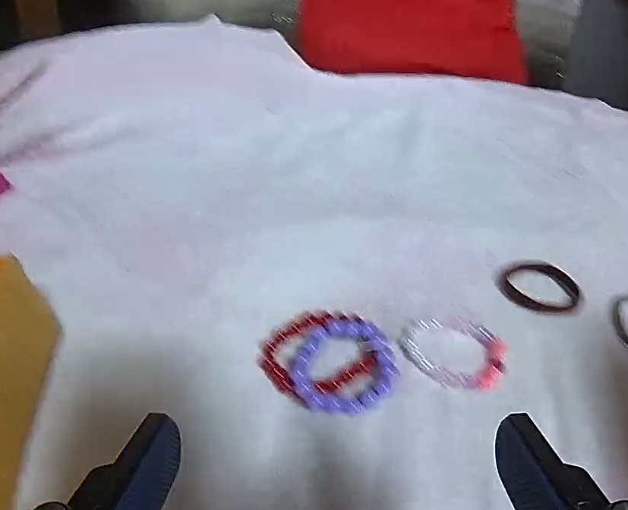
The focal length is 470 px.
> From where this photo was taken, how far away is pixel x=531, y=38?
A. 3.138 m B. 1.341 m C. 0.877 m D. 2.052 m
C. 0.877 m
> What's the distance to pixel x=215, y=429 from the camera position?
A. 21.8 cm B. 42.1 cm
A. 21.8 cm
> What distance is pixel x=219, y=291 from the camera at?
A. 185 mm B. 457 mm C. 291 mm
C. 291 mm
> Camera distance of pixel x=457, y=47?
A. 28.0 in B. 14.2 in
A. 28.0 in
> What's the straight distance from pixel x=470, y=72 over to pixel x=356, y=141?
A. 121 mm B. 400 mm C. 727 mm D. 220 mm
B. 400 mm
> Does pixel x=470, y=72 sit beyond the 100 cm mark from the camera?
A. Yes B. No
B. No
